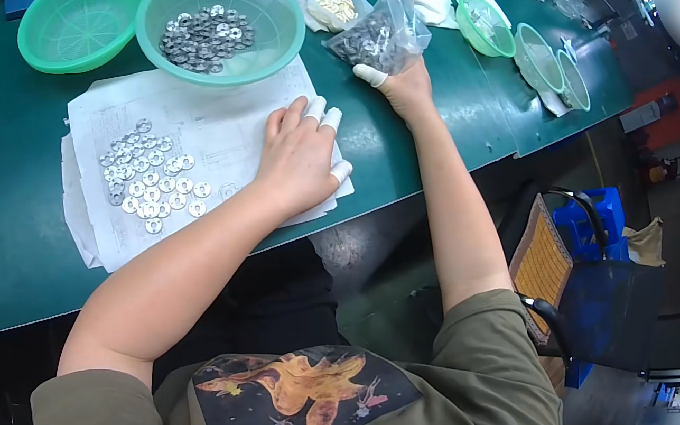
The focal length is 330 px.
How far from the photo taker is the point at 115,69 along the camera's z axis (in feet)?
0.920

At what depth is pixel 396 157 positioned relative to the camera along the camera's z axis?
1.378 feet

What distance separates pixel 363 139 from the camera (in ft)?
1.349

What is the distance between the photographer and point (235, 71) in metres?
0.343

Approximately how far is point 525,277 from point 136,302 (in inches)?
43.33

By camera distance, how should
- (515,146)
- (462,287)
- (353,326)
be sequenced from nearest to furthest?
(462,287)
(515,146)
(353,326)

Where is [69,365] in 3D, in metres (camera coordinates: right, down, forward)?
(-0.207, 0.128, 0.170)

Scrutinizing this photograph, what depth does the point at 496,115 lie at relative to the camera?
0.543 m

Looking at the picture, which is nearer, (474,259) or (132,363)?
(132,363)

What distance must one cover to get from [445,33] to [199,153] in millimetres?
496

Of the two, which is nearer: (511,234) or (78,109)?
(78,109)

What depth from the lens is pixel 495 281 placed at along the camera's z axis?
347 mm

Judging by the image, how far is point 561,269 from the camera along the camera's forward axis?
108.5 cm

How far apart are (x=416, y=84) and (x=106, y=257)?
0.413 metres

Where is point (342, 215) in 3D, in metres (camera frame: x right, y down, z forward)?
(0.003, 0.004, 0.377)

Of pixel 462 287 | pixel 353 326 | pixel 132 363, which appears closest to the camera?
pixel 132 363

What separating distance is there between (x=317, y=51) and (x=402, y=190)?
0.723 ft

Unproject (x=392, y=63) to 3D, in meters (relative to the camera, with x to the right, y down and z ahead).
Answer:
(0.074, -0.192, 0.393)

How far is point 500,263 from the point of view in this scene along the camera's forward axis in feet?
1.174

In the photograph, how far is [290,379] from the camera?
304 mm

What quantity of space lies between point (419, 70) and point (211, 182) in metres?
0.297

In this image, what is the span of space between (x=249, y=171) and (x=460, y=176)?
0.808 ft
